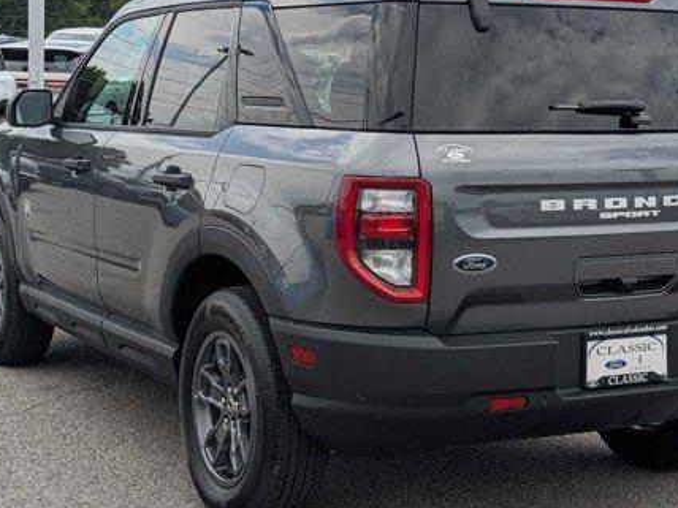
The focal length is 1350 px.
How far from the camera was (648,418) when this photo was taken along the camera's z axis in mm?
4433

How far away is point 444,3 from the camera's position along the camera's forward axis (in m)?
4.20

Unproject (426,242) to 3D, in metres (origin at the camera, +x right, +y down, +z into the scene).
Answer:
(0.26, -0.03, 3.98)

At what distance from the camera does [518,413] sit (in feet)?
13.5

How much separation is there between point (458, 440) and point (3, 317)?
11.4ft

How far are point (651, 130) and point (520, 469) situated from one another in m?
1.65

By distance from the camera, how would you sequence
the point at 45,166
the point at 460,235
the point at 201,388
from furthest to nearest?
1. the point at 45,166
2. the point at 201,388
3. the point at 460,235

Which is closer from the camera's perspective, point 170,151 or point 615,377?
point 615,377

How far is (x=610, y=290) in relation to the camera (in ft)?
14.0

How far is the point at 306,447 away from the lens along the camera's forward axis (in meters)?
4.41

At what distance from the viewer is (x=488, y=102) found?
13.7 ft

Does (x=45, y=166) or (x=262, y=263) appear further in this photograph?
(x=45, y=166)

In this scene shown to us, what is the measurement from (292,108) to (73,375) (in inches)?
119

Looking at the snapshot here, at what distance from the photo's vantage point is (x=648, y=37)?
14.8ft

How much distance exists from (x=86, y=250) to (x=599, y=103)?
96.8 inches

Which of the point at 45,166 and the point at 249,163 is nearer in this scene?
the point at 249,163

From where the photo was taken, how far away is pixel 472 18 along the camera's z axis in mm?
4206

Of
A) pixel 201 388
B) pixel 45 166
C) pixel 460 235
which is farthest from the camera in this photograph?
pixel 45 166

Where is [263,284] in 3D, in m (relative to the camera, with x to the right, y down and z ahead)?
(-0.24, 0.10, 4.32)

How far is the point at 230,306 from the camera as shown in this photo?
14.9 ft

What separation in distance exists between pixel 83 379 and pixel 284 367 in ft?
9.57

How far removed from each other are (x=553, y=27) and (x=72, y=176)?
2.45 m

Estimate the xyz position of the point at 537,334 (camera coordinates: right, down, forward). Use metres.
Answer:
(0.61, 0.25, 4.12)
